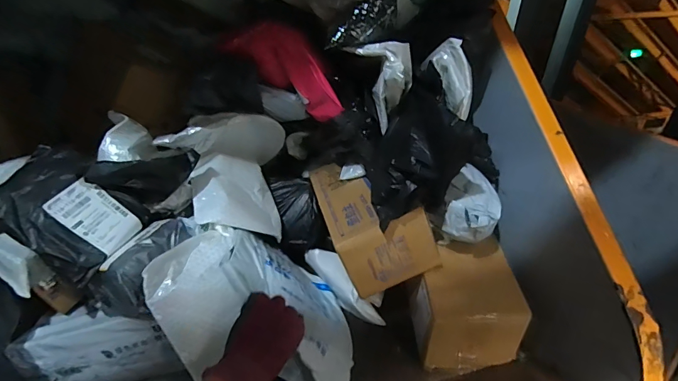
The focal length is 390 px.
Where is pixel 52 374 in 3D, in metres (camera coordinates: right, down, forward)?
(-0.427, 0.274, 0.591)

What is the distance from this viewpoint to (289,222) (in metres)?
0.797

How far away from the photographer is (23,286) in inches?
19.34

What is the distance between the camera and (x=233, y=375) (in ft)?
1.524

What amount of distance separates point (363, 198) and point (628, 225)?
1060mm

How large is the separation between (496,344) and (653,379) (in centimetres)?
20.9

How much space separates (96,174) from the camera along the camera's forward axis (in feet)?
1.777

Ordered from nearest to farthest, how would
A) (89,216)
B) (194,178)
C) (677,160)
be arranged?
(89,216)
(194,178)
(677,160)

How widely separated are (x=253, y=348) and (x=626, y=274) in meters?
0.510

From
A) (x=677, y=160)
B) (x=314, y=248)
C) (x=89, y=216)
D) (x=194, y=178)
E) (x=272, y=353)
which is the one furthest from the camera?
(x=677, y=160)

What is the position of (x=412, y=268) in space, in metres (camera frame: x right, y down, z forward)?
(0.128, 0.135, 0.682)

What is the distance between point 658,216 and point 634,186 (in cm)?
10.8

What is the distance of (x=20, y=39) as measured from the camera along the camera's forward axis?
685 millimetres

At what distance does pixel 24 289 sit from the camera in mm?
492

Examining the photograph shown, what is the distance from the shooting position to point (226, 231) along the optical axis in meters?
0.660

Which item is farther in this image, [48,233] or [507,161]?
[507,161]

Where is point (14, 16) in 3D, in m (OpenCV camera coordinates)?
(-0.579, -0.311, 0.685)

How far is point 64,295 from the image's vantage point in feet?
2.037

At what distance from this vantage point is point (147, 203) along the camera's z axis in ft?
2.076

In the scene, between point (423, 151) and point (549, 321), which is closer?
point (423, 151)

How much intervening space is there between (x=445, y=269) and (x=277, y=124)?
16.51 inches

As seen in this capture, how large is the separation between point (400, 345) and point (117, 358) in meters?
0.484

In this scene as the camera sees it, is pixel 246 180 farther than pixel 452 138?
Yes
